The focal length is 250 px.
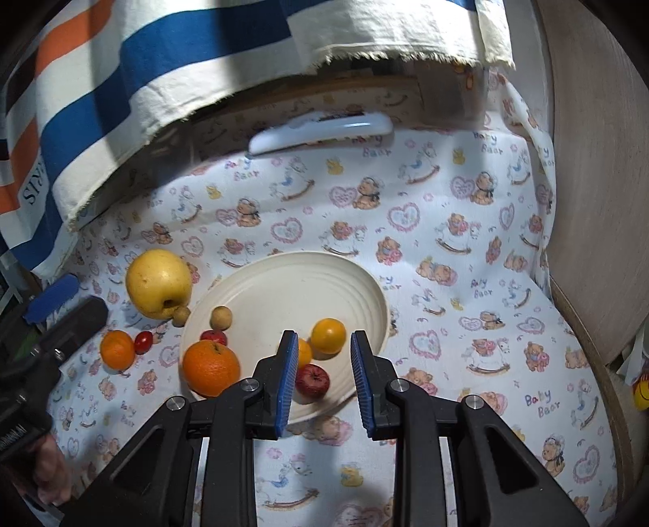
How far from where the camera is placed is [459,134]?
200 millimetres

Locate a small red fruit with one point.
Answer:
(214, 335)

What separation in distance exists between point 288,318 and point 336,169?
153 mm

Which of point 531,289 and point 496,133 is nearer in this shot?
point 496,133

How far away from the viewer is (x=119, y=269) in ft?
1.048

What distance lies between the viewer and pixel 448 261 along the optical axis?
0.838ft

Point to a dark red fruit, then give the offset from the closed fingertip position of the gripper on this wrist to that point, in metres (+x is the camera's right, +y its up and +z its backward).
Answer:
[311,380], offset (-0.010, -0.038, -0.033)

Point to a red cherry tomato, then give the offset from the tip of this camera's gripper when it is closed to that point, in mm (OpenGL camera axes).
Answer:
[143, 341], offset (-215, -44, -99)

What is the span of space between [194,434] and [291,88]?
15.88 inches

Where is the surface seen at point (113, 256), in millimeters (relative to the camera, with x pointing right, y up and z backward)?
(-353, 29, -304)

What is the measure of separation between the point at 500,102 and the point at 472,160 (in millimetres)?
124

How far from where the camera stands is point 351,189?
244mm

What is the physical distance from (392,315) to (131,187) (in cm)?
45.9

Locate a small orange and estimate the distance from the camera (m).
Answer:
(117, 350), 0.199 m

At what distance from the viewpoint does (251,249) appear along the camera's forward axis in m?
0.295

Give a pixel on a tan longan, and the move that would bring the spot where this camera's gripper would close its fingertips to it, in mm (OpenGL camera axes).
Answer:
[221,317], offset (-104, -8, -103)

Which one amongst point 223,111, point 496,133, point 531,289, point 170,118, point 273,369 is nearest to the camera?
point 273,369

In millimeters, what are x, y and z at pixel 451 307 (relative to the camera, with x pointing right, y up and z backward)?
(142, -38, -251)

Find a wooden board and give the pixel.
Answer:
(596, 162)

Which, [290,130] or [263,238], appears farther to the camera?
[263,238]

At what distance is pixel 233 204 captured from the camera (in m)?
0.253

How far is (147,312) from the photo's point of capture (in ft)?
0.765

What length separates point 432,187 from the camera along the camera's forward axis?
23.6 centimetres
